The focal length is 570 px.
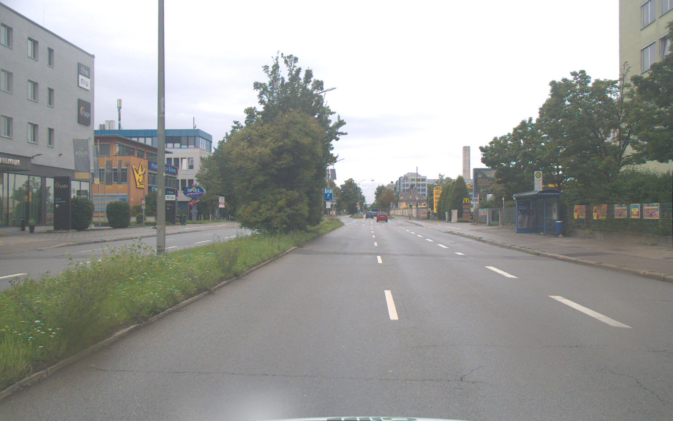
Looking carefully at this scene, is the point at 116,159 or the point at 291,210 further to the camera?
the point at 116,159

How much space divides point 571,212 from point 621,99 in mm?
7001

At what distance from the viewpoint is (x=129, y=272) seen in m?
8.83

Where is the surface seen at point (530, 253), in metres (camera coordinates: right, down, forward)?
(7.93, 1.85, 23.88)

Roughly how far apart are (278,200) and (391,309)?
17055 millimetres

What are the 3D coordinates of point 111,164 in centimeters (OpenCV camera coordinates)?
(-2417, -427, 5941)

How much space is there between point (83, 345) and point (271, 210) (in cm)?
1976

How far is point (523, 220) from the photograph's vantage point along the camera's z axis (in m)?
38.3

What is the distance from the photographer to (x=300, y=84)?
26524 millimetres

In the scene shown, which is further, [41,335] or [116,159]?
[116,159]

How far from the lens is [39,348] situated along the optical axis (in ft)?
16.8

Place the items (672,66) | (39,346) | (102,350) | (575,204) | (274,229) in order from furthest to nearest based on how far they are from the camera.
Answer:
(575,204) → (274,229) → (672,66) → (102,350) → (39,346)

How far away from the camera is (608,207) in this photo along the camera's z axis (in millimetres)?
28105

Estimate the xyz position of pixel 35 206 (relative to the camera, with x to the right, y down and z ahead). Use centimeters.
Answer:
(-2414, -3, 4462)

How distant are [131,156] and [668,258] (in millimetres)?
68089

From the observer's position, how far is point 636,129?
23.2m

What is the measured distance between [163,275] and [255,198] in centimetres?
1621

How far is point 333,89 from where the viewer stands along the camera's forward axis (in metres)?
43.0

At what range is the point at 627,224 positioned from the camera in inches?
1044

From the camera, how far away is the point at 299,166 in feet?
90.2

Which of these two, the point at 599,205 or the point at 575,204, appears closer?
the point at 599,205

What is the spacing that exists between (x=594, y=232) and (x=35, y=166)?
40058 millimetres

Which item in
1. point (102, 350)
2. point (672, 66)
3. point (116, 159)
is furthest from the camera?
point (116, 159)
